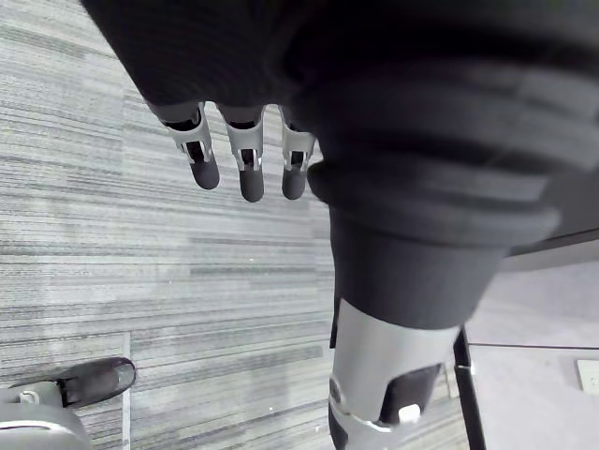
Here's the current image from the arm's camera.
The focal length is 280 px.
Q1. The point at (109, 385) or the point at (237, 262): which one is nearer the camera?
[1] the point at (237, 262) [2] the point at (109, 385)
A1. [2]

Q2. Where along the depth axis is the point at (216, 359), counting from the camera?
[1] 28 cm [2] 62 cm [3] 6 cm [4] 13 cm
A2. [2]

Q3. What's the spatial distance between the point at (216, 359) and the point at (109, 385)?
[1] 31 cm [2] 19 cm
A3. [2]

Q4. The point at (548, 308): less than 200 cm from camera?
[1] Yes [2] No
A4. [1]

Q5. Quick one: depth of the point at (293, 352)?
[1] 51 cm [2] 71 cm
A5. [2]

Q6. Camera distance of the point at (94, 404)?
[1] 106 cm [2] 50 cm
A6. [2]

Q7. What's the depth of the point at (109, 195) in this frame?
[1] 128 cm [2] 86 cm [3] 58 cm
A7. [3]

